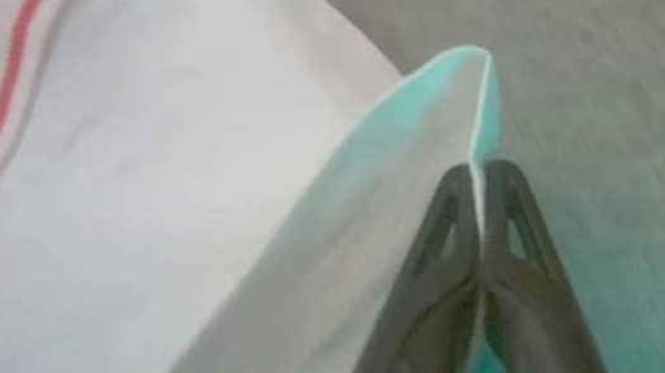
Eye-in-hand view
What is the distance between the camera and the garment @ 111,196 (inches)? 5.1 inches
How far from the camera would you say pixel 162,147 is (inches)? 5.1 inches
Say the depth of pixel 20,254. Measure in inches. 5.0 inches
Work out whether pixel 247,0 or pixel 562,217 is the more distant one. Pixel 247,0
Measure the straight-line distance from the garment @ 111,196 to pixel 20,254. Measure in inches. 0.7 inches
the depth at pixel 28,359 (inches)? 4.6 inches
